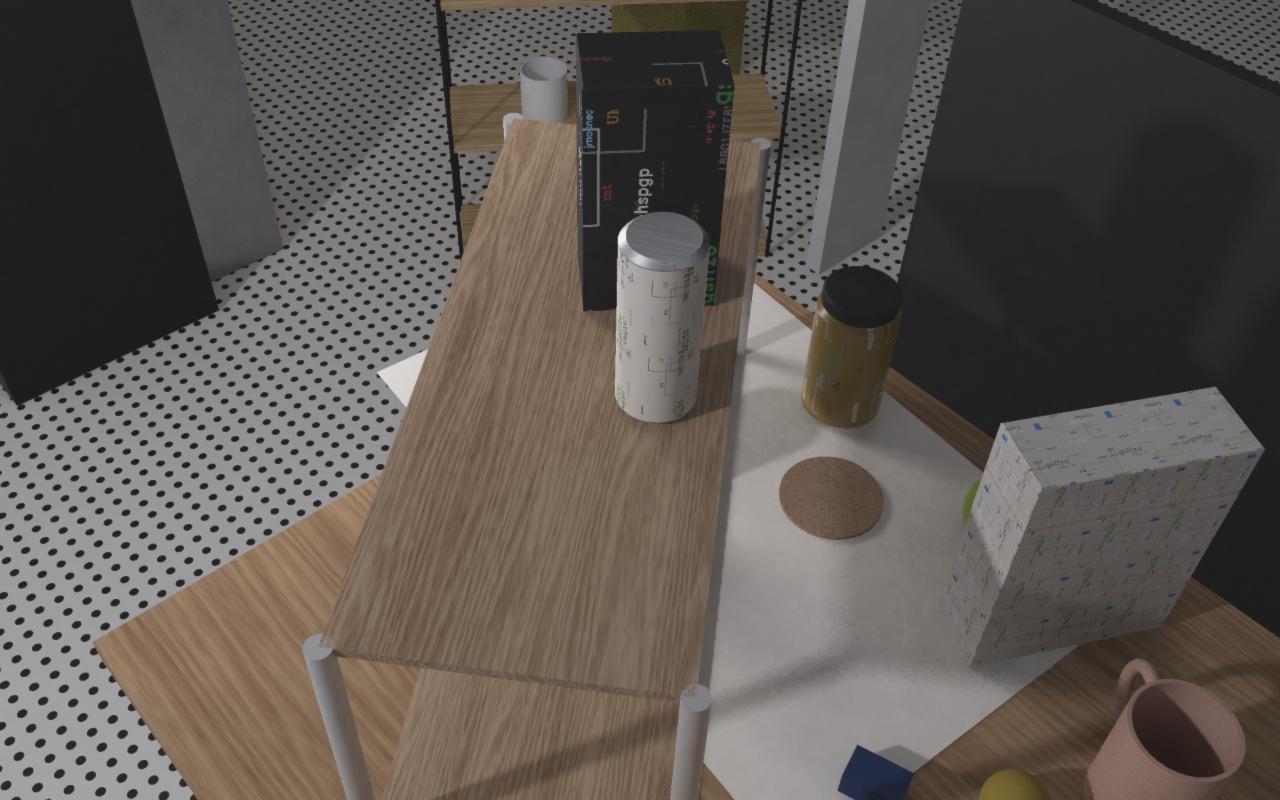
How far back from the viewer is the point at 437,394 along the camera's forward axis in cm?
81.0

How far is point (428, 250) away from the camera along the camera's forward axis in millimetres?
2699

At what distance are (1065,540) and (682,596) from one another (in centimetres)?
30.5

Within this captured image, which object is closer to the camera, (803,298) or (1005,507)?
(1005,507)

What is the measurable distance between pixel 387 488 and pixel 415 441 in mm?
41

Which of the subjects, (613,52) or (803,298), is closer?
(613,52)

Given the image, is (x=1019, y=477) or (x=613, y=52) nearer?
(x=613, y=52)

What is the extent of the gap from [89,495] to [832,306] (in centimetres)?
164.6

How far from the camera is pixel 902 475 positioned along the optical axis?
1.085 m

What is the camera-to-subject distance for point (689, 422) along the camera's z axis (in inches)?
31.45

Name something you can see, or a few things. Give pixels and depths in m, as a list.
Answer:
- can (660, 315): 0.726 m
- coaster (831, 498): 1.059 m

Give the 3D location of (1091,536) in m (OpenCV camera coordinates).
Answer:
(0.310, 0.094, 0.856)

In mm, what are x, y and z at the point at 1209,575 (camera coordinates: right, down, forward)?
(653, 201, 1427)

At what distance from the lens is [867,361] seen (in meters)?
1.055

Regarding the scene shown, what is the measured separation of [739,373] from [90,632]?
4.424 feet

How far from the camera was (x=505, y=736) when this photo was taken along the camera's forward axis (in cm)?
89.2

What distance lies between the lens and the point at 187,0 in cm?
221.6

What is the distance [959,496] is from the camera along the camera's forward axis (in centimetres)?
107.0
